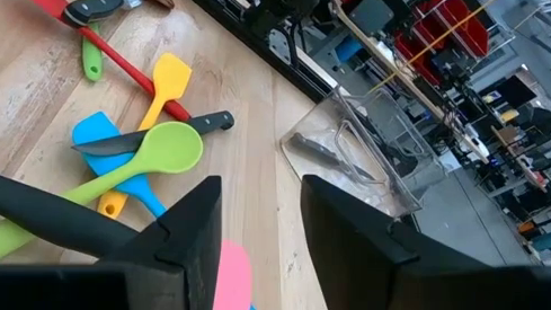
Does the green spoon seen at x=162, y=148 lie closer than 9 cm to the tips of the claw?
No
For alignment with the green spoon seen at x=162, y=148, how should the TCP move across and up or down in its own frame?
Left 6.0 cm, down 6.0 cm
